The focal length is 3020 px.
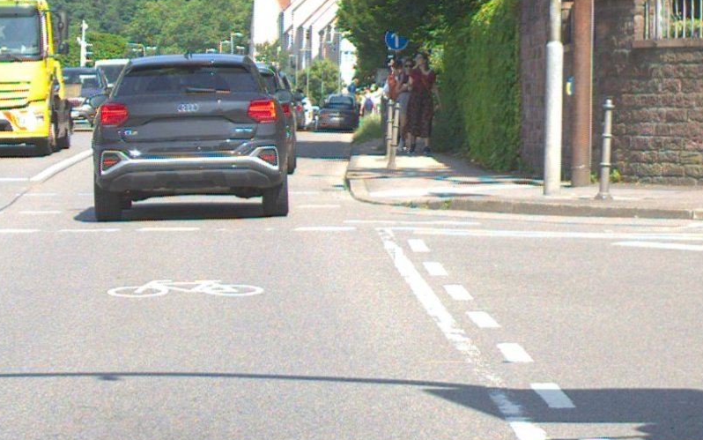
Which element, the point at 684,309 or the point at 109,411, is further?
the point at 684,309

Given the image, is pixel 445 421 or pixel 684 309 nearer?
pixel 445 421

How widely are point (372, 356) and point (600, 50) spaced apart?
1892 centimetres

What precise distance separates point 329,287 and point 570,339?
347 cm

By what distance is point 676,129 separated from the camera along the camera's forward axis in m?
30.9

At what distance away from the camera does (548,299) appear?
59.1 ft

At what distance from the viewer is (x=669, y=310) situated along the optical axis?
683 inches

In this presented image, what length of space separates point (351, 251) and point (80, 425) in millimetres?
9637

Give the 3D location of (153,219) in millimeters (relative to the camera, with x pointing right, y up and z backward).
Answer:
(-1681, 7, -25604)

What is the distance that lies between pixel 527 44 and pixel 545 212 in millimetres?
15493

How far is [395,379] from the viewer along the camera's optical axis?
13.9m

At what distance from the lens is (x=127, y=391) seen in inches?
530

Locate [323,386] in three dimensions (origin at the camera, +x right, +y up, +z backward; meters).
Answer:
(-0.13, -0.75, -13.77)

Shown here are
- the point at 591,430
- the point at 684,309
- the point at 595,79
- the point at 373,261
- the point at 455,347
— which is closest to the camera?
the point at 591,430

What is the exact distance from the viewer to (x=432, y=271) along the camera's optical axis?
65.6ft

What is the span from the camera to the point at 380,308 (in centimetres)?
1731

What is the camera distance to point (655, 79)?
103 feet

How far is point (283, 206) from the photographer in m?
27.5

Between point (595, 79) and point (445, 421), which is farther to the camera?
point (595, 79)

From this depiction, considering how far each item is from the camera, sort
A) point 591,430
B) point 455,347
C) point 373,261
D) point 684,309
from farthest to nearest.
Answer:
point 373,261 > point 684,309 > point 455,347 > point 591,430

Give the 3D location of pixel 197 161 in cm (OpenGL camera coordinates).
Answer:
(-136, 51, -2655)

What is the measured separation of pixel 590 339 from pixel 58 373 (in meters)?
3.01

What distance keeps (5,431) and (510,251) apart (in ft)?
32.9
